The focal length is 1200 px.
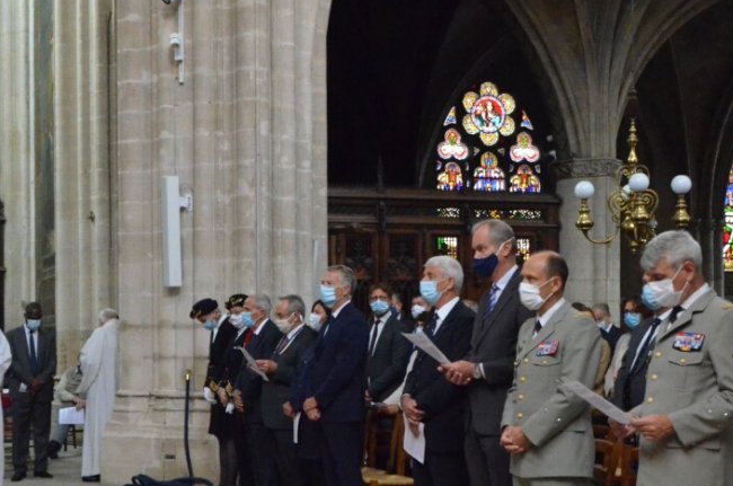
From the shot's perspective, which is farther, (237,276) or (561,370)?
(237,276)

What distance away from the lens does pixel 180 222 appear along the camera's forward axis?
10949mm

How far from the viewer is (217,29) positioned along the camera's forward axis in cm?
1120

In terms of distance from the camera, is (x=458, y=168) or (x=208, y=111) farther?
(x=458, y=168)

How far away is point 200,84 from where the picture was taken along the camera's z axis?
11104 millimetres

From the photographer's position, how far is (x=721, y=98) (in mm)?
24042

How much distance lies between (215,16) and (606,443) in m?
6.43

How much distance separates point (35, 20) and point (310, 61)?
11.2 m

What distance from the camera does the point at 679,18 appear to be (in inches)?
761

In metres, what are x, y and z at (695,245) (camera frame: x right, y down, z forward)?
(1.22, 0.01, 4.59)

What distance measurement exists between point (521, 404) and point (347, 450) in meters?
2.53

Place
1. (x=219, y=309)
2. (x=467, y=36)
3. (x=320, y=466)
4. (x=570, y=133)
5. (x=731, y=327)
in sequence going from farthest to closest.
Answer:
(x=467, y=36) > (x=570, y=133) > (x=219, y=309) > (x=320, y=466) > (x=731, y=327)

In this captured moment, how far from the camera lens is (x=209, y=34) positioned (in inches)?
440

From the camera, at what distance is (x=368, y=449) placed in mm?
8608

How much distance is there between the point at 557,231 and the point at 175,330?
931 centimetres

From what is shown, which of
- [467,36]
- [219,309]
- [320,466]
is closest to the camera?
[320,466]

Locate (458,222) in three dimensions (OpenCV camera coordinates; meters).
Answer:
(1.38, -0.30, 18.34)

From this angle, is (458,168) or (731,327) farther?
(458,168)

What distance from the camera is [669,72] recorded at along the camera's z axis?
24.1 m

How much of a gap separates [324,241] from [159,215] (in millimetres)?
1613

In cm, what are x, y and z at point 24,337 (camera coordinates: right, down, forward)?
(-336, 93, 1153)

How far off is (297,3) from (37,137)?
10753mm

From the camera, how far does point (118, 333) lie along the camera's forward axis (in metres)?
11.8
